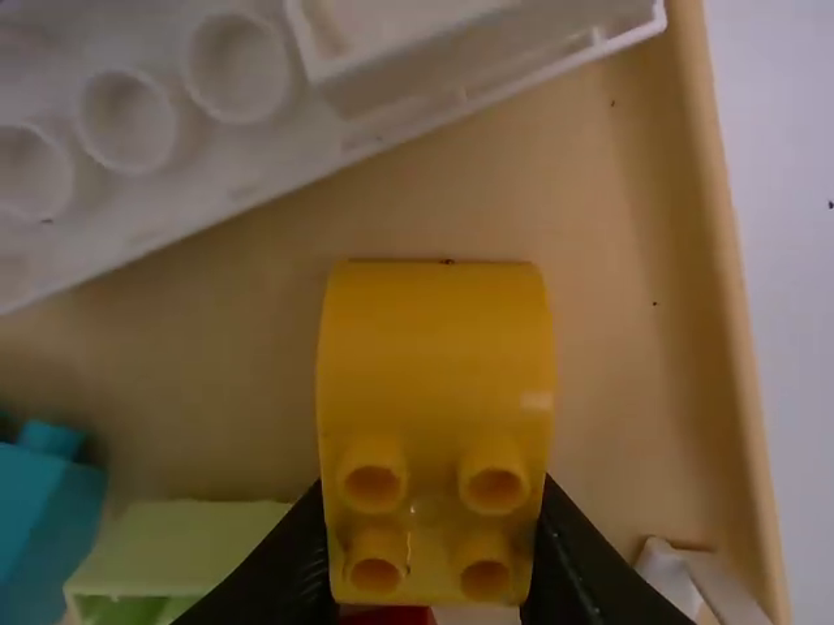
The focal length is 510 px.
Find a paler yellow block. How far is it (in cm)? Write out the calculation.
Location: (435, 378)
Edges: (318, 433), (550, 433)
Size in pixels = 550 − 318 = 232 px
Actual size ≈ 3.0 cm
Depth = focal length × actual size ÷ size in pixels = 510 × 3.0 ÷ 232 = 6.6 cm
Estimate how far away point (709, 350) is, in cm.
8.3
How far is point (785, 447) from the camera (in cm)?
9.4
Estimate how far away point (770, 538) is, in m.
0.091
